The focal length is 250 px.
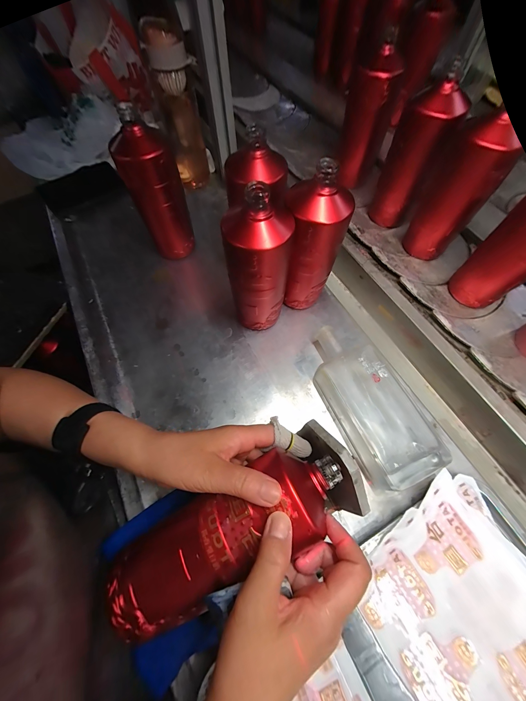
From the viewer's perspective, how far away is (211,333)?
0.430m

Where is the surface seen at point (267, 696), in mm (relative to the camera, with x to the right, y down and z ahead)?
(3, 204, 150)

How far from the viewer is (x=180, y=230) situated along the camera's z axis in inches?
17.99

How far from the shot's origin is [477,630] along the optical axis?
0.270 meters

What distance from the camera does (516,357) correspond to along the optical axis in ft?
1.265

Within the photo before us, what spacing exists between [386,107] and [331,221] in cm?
35.0

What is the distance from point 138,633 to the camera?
0.199 metres

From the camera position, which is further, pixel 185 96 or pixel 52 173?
pixel 52 173

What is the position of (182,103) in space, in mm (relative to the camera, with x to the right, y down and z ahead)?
(-170, -523, 538)

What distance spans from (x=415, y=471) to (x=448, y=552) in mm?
87

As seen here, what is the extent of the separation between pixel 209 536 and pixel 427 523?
10.29 inches

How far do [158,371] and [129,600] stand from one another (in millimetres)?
263

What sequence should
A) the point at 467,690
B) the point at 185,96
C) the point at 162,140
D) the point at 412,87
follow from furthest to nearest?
1. the point at 412,87
2. the point at 185,96
3. the point at 162,140
4. the point at 467,690

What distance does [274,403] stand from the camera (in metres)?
0.377

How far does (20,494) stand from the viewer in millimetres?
196

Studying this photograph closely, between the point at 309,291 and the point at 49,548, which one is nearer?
the point at 49,548

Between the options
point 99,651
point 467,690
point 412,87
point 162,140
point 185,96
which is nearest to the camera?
point 99,651

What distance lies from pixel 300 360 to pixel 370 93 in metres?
0.471

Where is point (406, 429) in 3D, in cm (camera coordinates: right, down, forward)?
(18.0, 10.0, 32.0)

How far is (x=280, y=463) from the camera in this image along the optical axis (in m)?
0.226

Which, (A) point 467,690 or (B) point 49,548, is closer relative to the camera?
(B) point 49,548

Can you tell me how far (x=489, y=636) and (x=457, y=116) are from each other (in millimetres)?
636

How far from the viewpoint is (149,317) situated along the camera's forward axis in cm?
44.2
